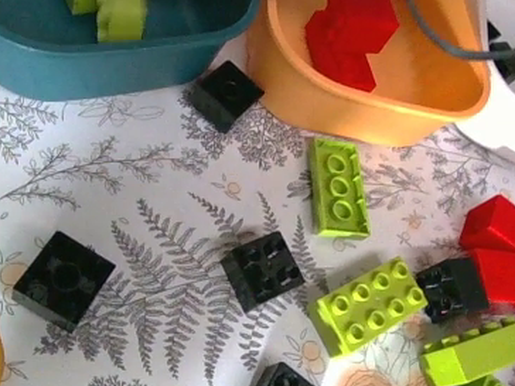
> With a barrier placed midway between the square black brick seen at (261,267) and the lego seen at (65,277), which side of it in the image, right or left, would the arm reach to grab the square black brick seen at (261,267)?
Right.
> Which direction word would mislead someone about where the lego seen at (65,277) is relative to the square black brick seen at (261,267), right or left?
Right.
